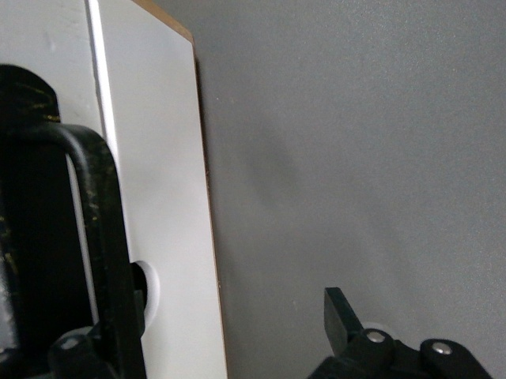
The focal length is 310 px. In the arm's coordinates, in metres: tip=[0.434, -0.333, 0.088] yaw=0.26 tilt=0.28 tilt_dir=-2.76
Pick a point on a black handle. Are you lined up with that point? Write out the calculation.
Black handle: at (98, 236)
Where the gripper would land: (274, 253)
Offset right in the picture ≈ -0.025 m
Offset up in the picture ≈ 0.055 m
Picture right, in the arm's axes = (cos(yaw), sin(yaw)) = (cos(0.26), sin(0.26)) = (0.966, 0.257)
Picture up, in the arm's axes = (-sin(yaw), cos(yaw)) = (-0.257, 0.966)
Move = offset right × picture right + offset up × picture up = -0.025 × (0.966, 0.257) + 0.055 × (-0.257, 0.966) = (-0.038, 0.047) m
Goal = tip + move = (0.434, -0.333) + (-0.038, 0.047) = (0.396, -0.286) m
Length of the move = √((-0.038)² + 0.047²) = 0.060 m
Lined up (within 0.02 m)? 0.060 ≥ 0.02, so no
